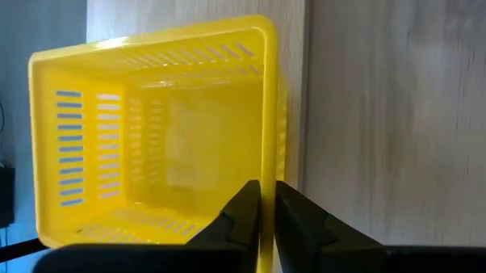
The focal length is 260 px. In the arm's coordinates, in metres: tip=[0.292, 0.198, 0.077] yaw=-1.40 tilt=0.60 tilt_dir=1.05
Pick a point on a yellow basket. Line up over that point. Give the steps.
Yellow basket: at (155, 132)
Where the gripper would land: (318, 176)
Offset right in the image: about -0.114 m
Offset up in the image: about 0.033 m
Image right, in the arm's axes = (cos(yaw), sin(yaw)) = (cos(-1.40), sin(-1.40)) = (0.170, -0.985)
Image up, in the arm's axes = (-sin(yaw), cos(yaw)) = (0.985, 0.170)
Move = offset right * image right + offset up * image up = -0.114 * (0.170, -0.985) + 0.033 * (0.985, 0.170) = (0.013, 0.118) m
Target = tip + move = (0.292, 0.198) + (0.013, 0.118) = (0.305, 0.316) m
Distance to move = sqrt(0.013^2 + 0.118^2) = 0.119 m
Lined up already (within 0.02 m)? 0.119 >= 0.02, so no
